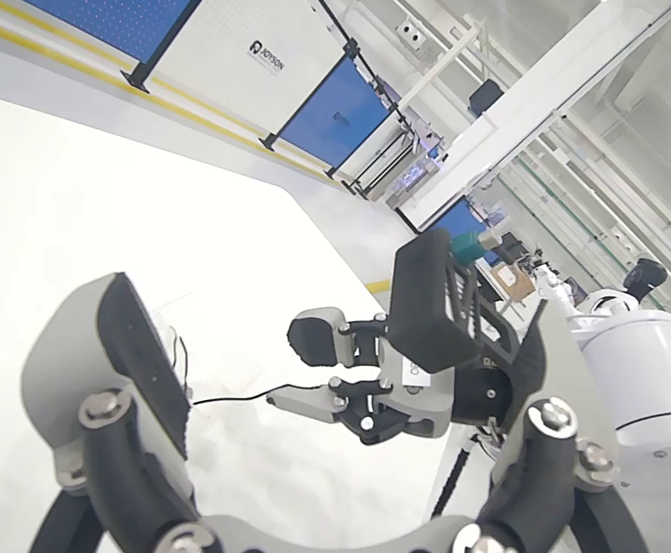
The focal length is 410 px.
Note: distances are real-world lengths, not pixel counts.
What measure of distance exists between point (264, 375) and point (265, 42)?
317.6 centimetres

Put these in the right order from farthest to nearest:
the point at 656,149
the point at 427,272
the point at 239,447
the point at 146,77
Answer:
1. the point at 656,149
2. the point at 146,77
3. the point at 239,447
4. the point at 427,272

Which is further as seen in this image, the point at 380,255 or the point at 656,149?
the point at 656,149

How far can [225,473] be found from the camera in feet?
0.971

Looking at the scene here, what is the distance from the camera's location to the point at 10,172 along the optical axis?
353 mm

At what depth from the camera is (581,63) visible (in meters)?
3.483

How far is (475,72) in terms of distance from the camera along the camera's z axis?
200.93 inches

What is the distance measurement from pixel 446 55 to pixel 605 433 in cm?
561.1

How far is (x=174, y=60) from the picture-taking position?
2.676 meters

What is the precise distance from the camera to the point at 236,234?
1.970 feet

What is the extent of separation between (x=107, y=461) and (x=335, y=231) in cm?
360.2

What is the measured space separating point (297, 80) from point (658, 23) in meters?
3.046

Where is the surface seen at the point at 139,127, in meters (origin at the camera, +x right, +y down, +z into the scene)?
(-1.107, -0.843, 2.280)

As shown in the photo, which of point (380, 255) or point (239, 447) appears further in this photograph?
point (380, 255)

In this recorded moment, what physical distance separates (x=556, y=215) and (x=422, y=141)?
2.046 meters

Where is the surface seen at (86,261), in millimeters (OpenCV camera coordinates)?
(-214, -13, 344)

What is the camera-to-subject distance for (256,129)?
3.669 meters

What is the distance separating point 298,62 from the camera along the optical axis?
10.905 feet

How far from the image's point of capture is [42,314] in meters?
0.277

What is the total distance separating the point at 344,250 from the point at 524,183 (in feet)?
10.735

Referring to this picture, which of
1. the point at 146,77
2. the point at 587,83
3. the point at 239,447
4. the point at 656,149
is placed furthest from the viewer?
the point at 656,149

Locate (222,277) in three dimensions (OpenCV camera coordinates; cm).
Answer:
(-13.6, 0.1, 48.9)

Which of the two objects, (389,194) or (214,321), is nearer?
(214,321)
